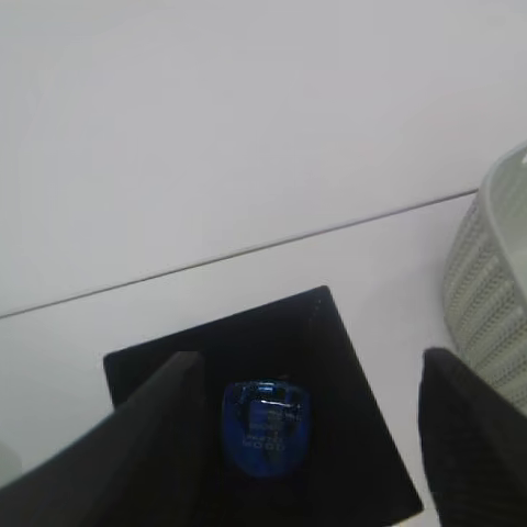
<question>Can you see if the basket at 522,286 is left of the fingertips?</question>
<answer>no</answer>
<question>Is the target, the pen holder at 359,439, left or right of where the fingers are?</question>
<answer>The pen holder at 359,439 is positioned to the gripper's right.</answer>
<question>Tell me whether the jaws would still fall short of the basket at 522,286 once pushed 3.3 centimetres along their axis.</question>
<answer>yes</answer>
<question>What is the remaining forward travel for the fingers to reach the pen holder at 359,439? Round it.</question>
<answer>The fingertips would come level with the pen holder at 359,439 after a forward move of 3 centimetres.</answer>
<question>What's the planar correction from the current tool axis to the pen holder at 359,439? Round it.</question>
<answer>To line the gripper up with the pen holder at 359,439 in its own frame, it should move 1 centimetre to the right and 4 centimetres down.</answer>
